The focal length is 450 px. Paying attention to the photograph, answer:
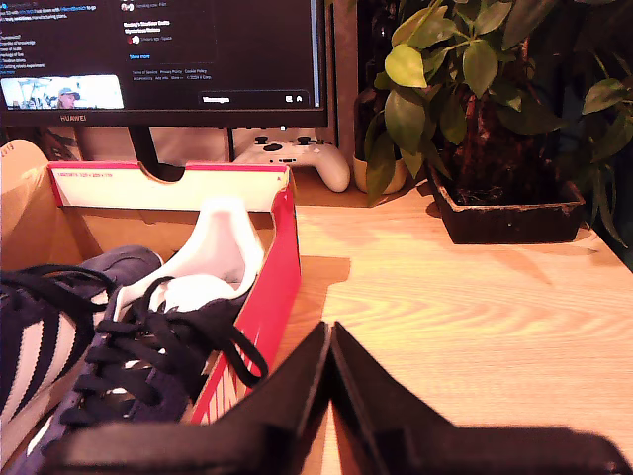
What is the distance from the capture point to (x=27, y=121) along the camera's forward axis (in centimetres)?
51.0

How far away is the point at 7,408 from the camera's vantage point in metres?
0.23

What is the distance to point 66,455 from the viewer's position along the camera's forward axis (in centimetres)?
5.3

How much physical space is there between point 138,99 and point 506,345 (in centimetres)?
42.0

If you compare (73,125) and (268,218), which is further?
(73,125)

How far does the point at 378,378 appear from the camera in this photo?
9.4 cm

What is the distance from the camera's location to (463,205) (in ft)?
1.58

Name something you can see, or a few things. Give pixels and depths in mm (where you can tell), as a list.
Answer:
- potted plant [496, 130]
- game controller [295, 156]: 587 mm
- shoebox [282, 267]: 338 mm

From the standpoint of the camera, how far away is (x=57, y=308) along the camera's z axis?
0.27 metres

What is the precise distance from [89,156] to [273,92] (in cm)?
39.8

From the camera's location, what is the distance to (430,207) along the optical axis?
529 mm

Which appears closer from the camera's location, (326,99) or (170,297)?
(170,297)

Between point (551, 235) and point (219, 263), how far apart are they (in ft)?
1.05

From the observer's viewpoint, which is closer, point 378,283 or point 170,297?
point 170,297

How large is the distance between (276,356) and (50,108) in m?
0.39

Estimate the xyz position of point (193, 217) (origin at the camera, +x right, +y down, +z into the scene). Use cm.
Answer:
(-11.0, -1.7, 38.5)

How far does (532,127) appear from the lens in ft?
1.36

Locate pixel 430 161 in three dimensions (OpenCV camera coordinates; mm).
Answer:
(112, -79, 466)
